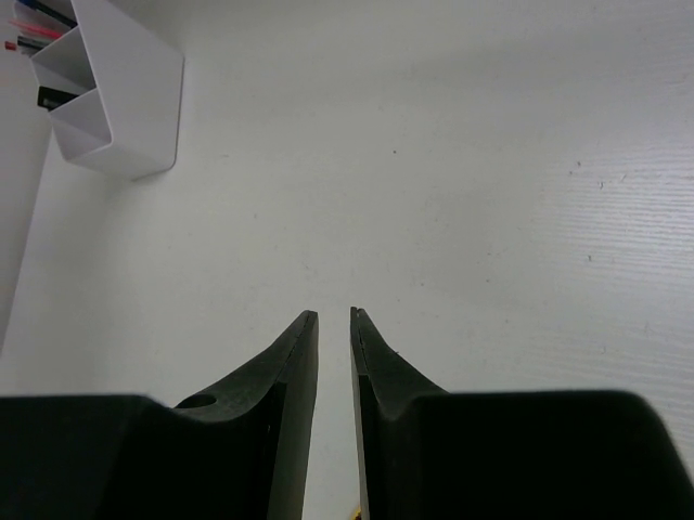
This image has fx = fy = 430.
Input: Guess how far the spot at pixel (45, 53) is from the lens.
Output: 0.420 meters
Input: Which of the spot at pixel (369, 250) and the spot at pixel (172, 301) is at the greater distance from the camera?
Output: the spot at pixel (172, 301)
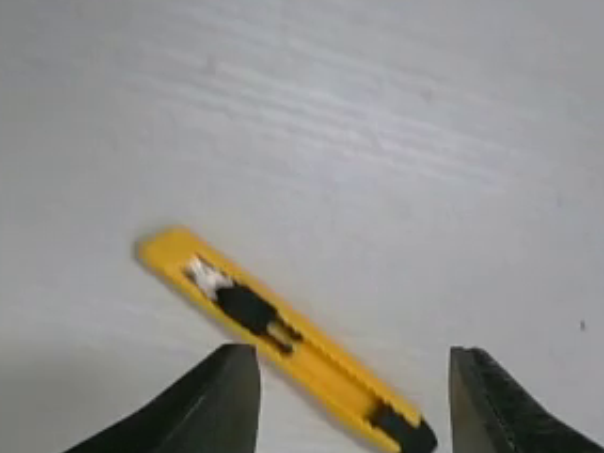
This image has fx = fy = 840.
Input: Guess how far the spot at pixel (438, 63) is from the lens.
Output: 0.245 meters
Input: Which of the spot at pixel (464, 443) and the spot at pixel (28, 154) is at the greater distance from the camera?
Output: the spot at pixel (28, 154)
